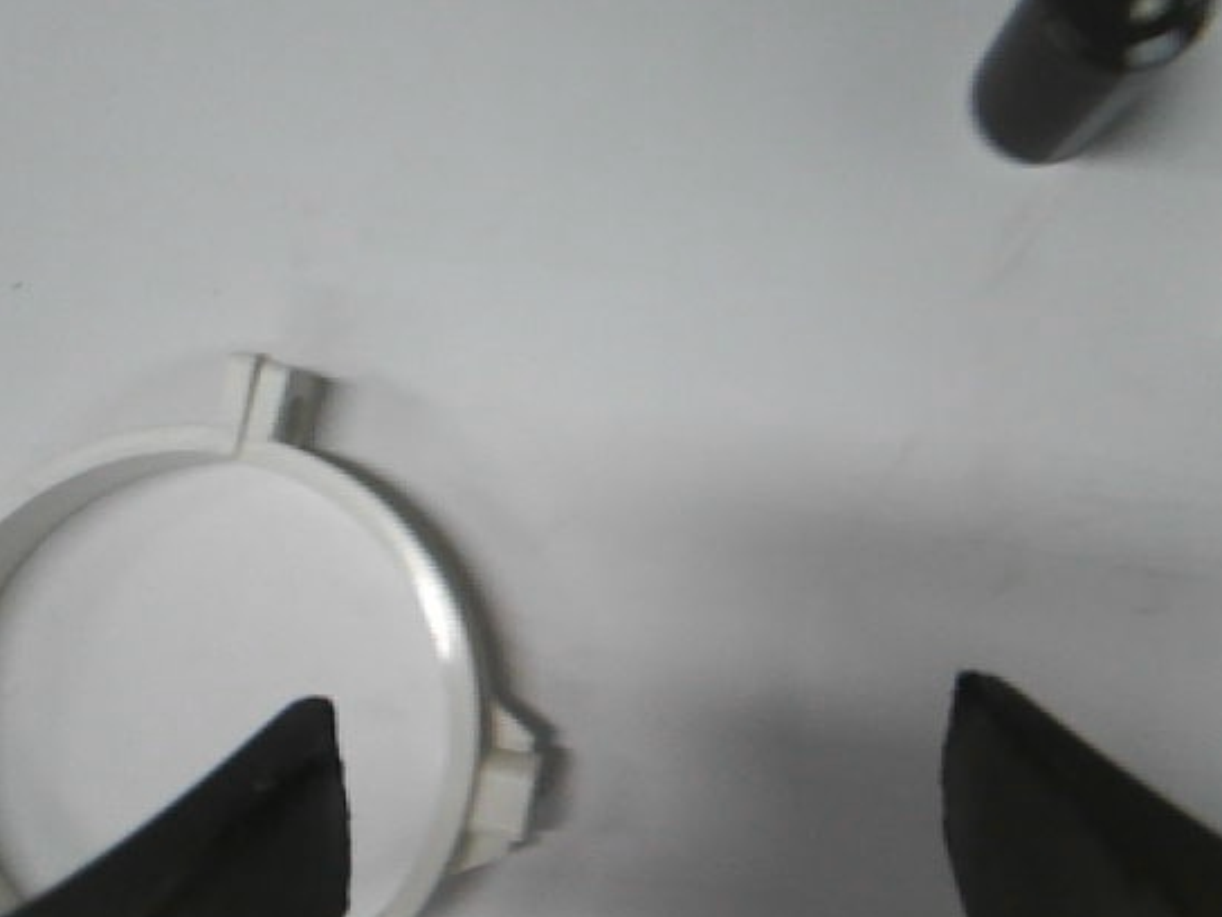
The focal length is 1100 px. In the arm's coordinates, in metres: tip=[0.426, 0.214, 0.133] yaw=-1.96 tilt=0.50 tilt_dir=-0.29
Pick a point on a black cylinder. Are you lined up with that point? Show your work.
Black cylinder: at (1086, 46)
Going straight down, the gripper lands at: (690, 699)
Error right in the picture ≈ 0.071 m
Error up in the picture ≈ 0.112 m
Picture right, in the arm's axes = (cos(yaw), sin(yaw)) = (cos(-1.96), sin(-1.96)) = (-0.379, -0.925)
Picture up, in the arm's axes = (-sin(yaw), cos(yaw)) = (0.925, -0.379)
Move = error right × picture right + error up × picture up = 0.071 × (-0.379, -0.925) + 0.112 × (0.925, -0.379) = (0.077, -0.108) m
Target = tip + move = (0.426, 0.214) + (0.077, -0.108) = (0.503, 0.106) m
Distance to move = √(0.077² + (-0.108)²) = 0.133 m
Lined up (within 0.02 m)? 0.133 ≥ 0.02, so no
